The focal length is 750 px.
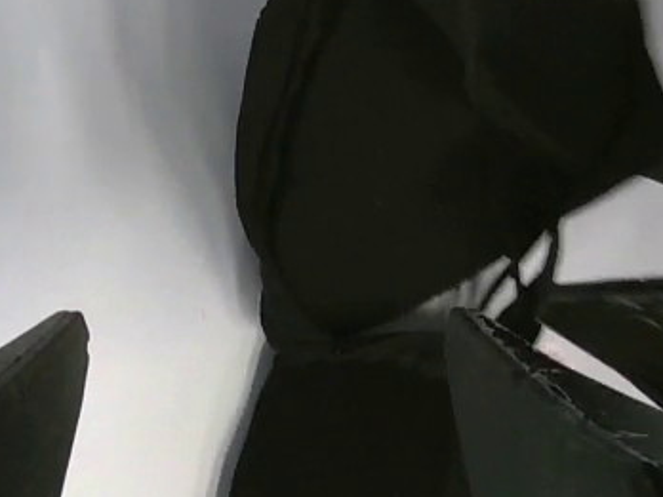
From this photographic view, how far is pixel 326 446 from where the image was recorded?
24.5cm

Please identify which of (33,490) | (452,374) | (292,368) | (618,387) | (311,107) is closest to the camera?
(33,490)

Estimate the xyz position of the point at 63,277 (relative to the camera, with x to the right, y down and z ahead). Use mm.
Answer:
(-68, 7, 183)

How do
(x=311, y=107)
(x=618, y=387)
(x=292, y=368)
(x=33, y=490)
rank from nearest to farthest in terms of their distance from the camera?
(x=33, y=490) → (x=311, y=107) → (x=292, y=368) → (x=618, y=387)

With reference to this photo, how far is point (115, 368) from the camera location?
0.657 ft

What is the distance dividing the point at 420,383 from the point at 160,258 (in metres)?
0.104

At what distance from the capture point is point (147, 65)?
0.583 feet

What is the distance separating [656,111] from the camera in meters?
0.236

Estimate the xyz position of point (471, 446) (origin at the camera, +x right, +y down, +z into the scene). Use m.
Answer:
(0.026, 0.037, 0.142)

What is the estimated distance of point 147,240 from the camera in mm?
193

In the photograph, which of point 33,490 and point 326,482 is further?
point 326,482

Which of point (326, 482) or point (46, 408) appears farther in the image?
point (326, 482)

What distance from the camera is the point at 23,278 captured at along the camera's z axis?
177 mm

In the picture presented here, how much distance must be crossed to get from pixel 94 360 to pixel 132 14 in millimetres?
90

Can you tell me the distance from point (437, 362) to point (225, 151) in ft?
0.355

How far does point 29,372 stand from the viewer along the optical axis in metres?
0.111

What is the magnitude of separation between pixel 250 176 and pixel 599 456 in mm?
125

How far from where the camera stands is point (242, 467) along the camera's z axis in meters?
0.236

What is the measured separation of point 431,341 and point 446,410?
2.6cm

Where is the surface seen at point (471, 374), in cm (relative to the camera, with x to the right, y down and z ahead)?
(2.5, 2.2, 13.7)

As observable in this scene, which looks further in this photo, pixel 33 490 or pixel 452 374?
pixel 452 374

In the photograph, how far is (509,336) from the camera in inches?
5.12

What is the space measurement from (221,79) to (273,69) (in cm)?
1.7
